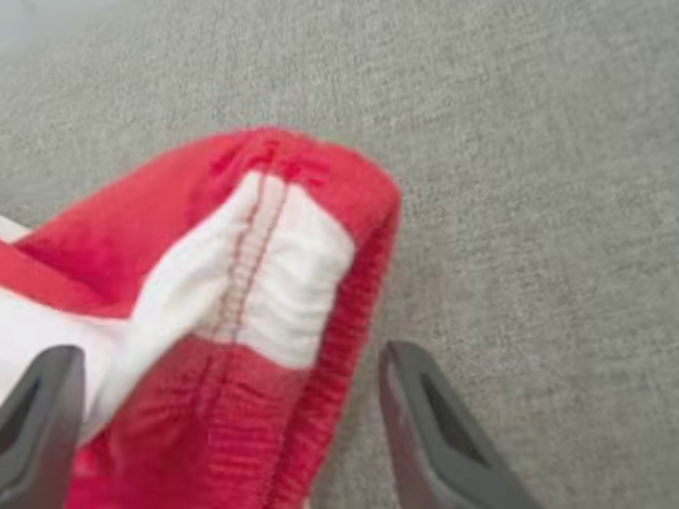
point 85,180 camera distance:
0.188 metres
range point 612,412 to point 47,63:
0.205 metres
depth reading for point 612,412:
0.116 metres
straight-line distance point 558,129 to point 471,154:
0.016 metres
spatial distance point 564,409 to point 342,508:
0.038 metres
